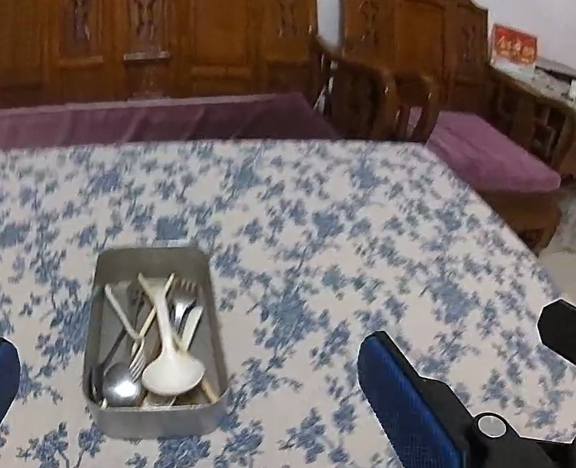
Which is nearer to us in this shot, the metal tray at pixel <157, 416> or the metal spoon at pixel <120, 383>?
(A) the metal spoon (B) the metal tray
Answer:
(B)
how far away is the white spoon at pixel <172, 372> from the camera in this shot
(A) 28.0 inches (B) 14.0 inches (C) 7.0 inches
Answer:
(B)
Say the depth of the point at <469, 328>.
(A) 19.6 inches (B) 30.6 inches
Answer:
(A)
